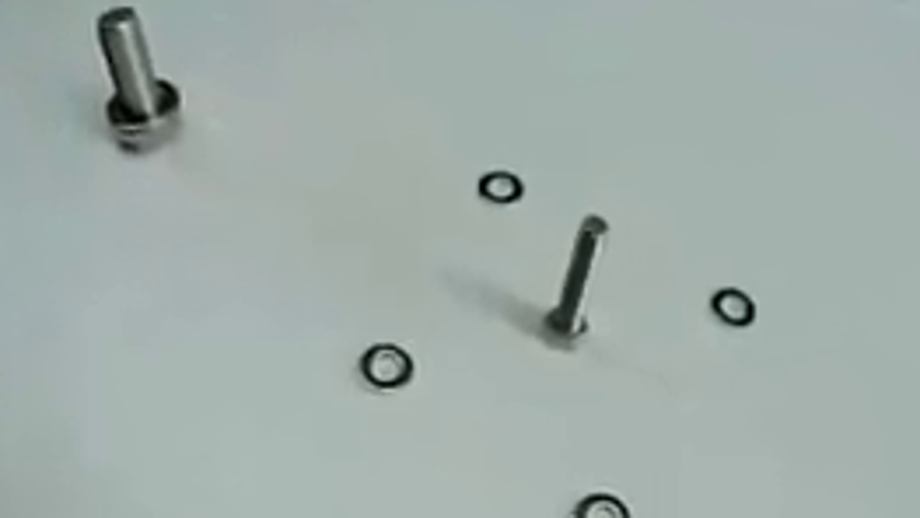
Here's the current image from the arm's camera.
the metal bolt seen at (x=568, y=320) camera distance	26.1 centimetres.
